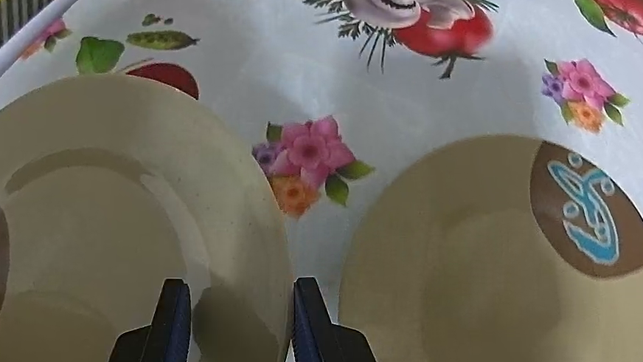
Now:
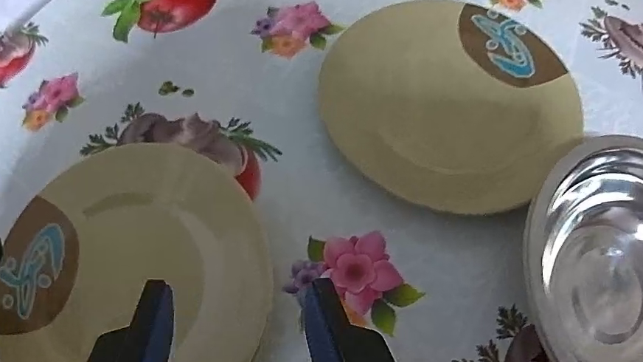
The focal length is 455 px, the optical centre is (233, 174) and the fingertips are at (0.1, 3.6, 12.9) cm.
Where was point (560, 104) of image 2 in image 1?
out of view
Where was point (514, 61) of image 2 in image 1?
[596, 238]
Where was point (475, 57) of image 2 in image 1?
[547, 233]
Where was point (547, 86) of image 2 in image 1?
[633, 278]
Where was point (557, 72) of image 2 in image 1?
out of view
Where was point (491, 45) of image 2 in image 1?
[570, 210]
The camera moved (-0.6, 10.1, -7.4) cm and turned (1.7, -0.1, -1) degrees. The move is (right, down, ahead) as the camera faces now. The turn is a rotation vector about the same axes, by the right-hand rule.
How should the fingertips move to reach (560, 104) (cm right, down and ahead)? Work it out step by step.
Same point in image 1: out of view, so can't triangulate
Depth: about 19.7 cm
Right of the camera: about 17.6 cm
Down from the camera: about -3.8 cm
Offset = (right, down, depth) - fingertips = (17.6, -3.8, 19.7) - (0.1, 3.6, 12.9) = (17.5, -7.4, 6.8) cm
Is that point where the fingertips would close? no
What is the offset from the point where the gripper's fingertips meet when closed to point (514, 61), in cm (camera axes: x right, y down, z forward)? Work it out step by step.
Same point in image 1: (596, 238)
Lens distortion: too large to triangulate
Depth: about 22.3 cm
Right of the camera: about 16.4 cm
Down from the camera: about -6.6 cm
Offset = (right, down, depth) - fingertips = (16.4, -6.6, 22.3) - (0.1, 3.6, 12.9) = (16.3, -10.2, 9.4) cm
Is that point where the fingertips would close? no
